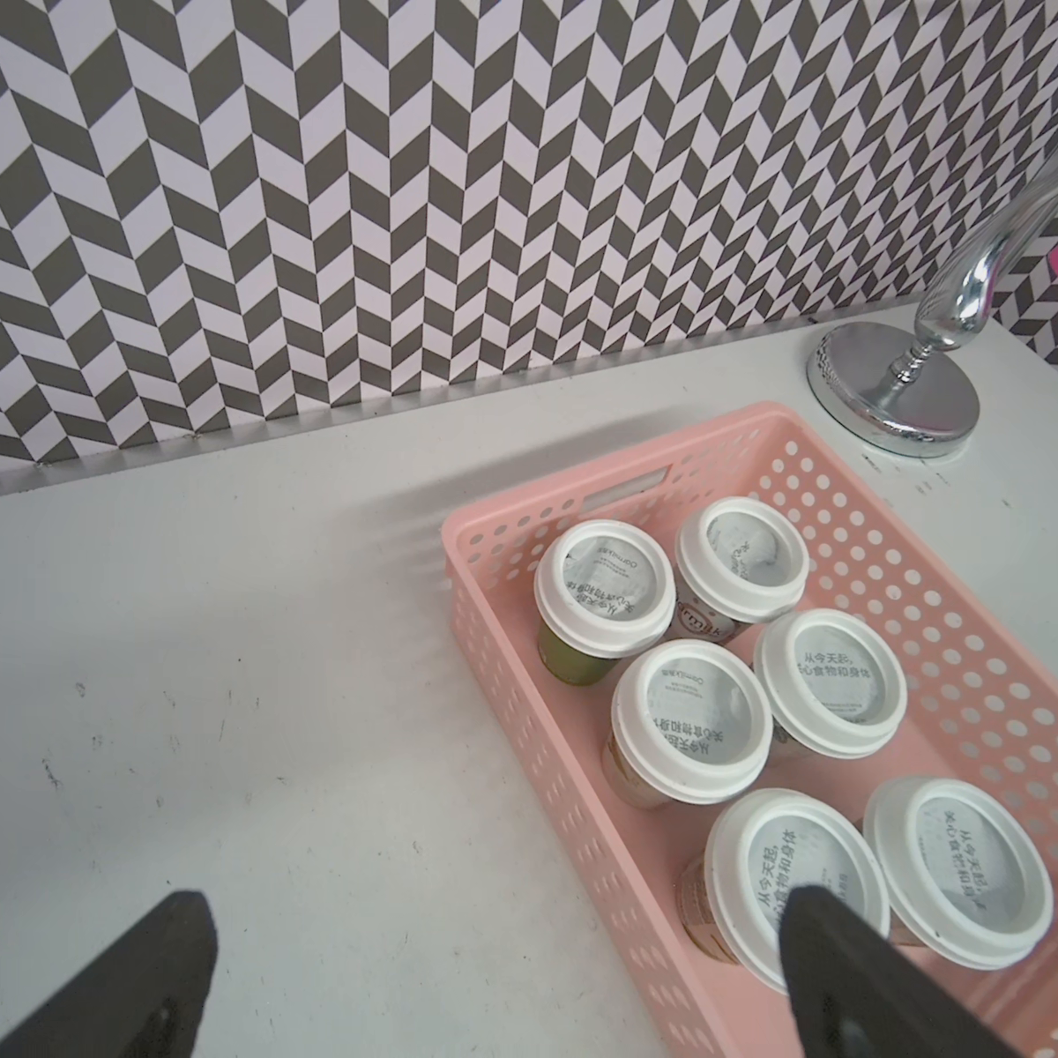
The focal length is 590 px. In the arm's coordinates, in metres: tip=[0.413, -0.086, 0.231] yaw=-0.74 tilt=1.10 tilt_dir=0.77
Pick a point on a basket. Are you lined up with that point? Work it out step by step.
Basket: pixel (999, 676)
Going straight down, the gripper lands at: (408, 976)
Error right in the picture ≈ 0.308 m
Error up in the picture ≈ 0.125 m
Picture right, in the arm's axes = (cos(yaw), sin(yaw)) = (cos(-0.74), sin(-0.74)) = (0.738, -0.674)
Picture up, in the arm's axes = (-sin(yaw), cos(yaw)) = (0.674, 0.738)
Move = error right × picture right + error up × picture up = 0.308 × (0.738, -0.674) + 0.125 × (0.674, 0.738) = (0.312, -0.115) m
New position = tip + move = (0.413, -0.086) + (0.312, -0.115) = (0.725, -0.201) m
Distance to move = √(0.312² + (-0.115)²) = 0.333 m
Lined up (within 0.02 m)? 0.333 ≥ 0.02, so no
